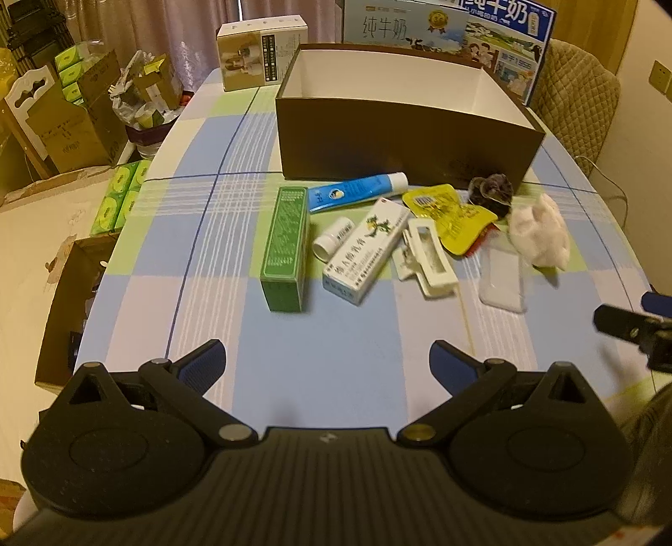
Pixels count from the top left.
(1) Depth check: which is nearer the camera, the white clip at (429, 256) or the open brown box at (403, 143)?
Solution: white clip
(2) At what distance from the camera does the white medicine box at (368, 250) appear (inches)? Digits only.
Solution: 12.1
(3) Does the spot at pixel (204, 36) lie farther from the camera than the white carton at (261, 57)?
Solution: yes
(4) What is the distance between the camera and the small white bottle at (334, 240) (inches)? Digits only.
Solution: 12.5
